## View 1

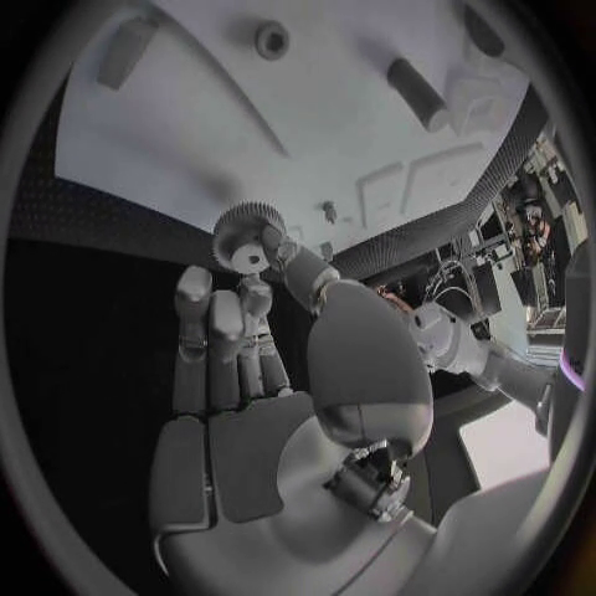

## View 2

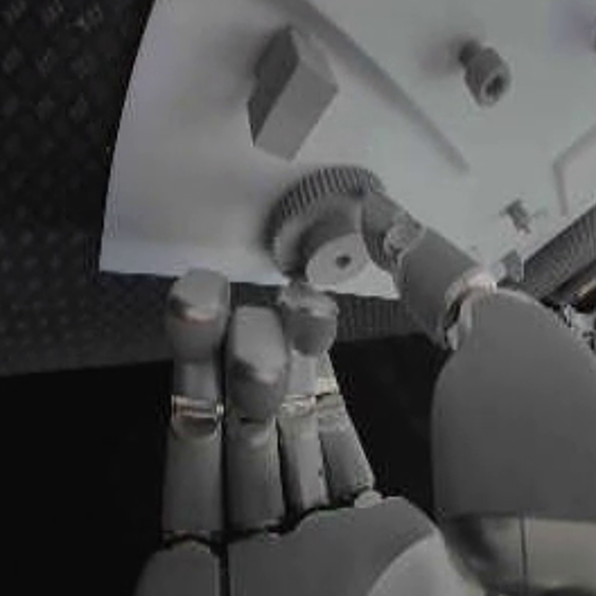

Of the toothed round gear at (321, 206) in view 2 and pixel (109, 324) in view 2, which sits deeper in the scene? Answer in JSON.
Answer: {"value": "pixel (109, 324) in view 2"}
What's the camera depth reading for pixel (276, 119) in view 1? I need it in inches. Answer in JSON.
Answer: {"value_in": 2.8}
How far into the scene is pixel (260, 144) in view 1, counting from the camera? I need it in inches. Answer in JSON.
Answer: {"value_in": 3.7}
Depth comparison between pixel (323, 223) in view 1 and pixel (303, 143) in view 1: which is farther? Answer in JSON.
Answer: {"value": "pixel (323, 223) in view 1"}
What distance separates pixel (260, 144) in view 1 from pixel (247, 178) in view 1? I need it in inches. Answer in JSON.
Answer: {"value_in": 1.1}
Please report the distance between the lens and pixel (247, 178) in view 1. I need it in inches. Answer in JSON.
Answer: {"value_in": 4.7}
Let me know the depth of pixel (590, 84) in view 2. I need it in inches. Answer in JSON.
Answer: {"value_in": 3.3}
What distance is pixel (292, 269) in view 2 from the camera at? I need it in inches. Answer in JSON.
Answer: {"value_in": 5.4}
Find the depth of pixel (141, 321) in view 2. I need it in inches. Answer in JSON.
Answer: {"value_in": 6.4}
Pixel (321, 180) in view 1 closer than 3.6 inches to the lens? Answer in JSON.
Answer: {"value": false}
